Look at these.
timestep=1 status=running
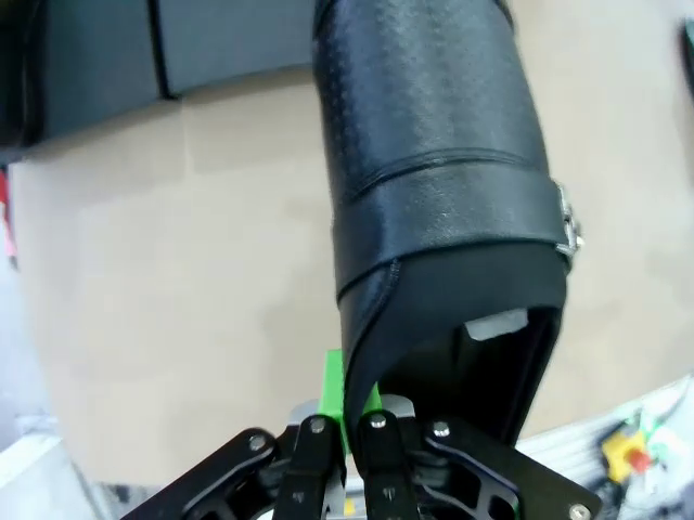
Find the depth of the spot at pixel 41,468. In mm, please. 1041 millimetres.
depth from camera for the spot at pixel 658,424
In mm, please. 541 millimetres.
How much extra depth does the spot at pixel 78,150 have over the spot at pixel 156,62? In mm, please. 69 millimetres.
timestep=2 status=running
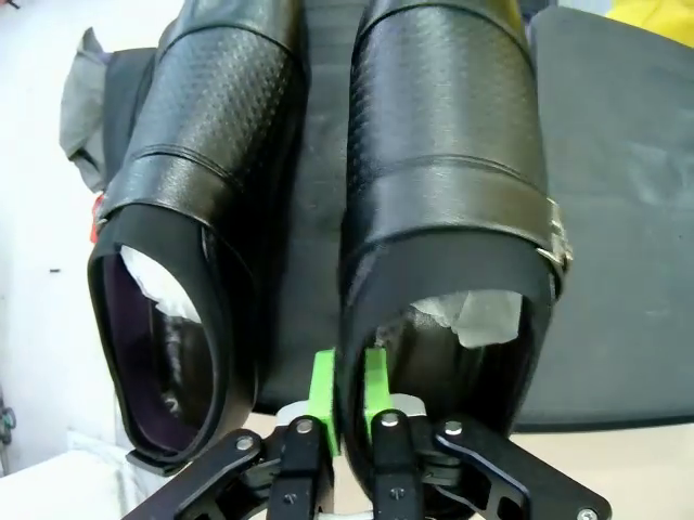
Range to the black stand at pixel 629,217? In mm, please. 180 millimetres.
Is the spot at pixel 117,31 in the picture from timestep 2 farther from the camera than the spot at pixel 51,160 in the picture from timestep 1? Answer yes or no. Yes.
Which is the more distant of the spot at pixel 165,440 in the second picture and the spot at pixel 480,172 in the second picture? The spot at pixel 165,440 in the second picture.
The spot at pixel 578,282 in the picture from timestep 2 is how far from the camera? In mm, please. 192 millimetres.
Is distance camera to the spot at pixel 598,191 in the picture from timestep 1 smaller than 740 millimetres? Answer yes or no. Yes.
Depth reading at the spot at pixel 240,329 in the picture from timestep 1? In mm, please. 375 millimetres.
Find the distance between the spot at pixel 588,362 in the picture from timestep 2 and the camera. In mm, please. 199 millimetres.
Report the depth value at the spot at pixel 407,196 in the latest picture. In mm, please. 110 millimetres.
